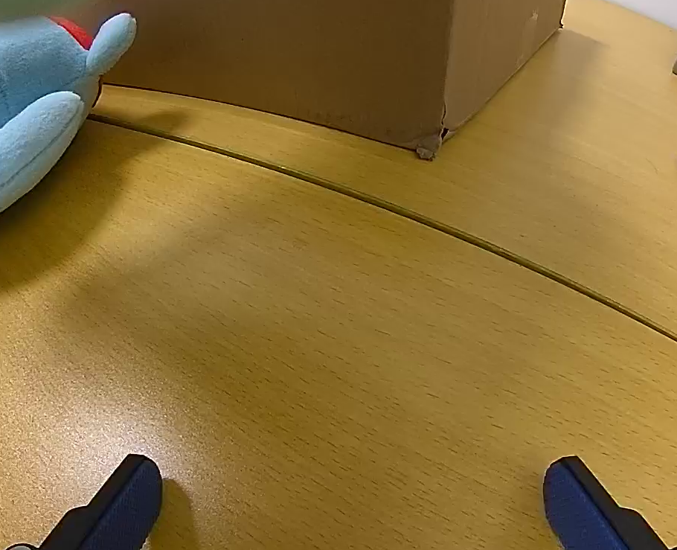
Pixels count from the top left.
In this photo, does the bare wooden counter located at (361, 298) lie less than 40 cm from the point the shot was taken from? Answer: Yes.
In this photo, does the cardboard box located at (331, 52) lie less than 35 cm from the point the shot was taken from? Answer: Yes.
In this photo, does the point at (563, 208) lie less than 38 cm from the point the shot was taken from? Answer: Yes.
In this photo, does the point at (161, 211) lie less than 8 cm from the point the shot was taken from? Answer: No.
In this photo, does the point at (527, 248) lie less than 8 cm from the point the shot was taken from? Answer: No.
